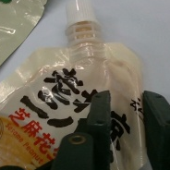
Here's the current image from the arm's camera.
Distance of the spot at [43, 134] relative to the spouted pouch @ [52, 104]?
~0.014 m
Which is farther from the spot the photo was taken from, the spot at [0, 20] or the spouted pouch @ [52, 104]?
the spot at [0, 20]
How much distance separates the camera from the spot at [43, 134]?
~0.084 m
